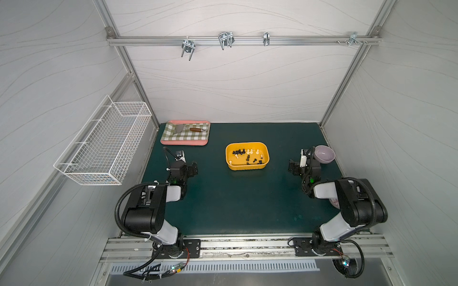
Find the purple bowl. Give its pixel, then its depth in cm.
(322, 154), 104.9 cm
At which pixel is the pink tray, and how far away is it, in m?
(197, 142), 1.128 m
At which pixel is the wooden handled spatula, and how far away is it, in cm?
(179, 128), 120.4 cm
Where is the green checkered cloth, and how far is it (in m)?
(168, 134), 1.170 m
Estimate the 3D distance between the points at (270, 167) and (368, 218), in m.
0.567
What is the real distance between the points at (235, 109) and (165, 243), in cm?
83.7
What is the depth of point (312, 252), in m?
0.741
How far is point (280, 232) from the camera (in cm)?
81.1
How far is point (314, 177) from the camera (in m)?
0.753
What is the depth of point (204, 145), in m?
1.115
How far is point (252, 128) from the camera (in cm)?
120.7
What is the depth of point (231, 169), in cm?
100.0
